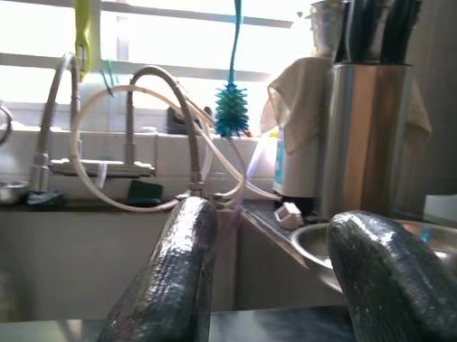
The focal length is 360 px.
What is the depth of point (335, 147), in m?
0.54
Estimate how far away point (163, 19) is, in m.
0.69
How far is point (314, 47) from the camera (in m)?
0.64
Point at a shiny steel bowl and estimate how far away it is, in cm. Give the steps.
Position in the image: (2, 192)
Opposite edges: (3, 181), (4, 204)
Span in pixels = √((4 − 3)² + (204 − 181)²) = 23 px
Actual span ≈ 4.3 cm
Distance = focal length × actual span ÷ span in pixels = 360 × 4.3 ÷ 23 = 67.3 cm
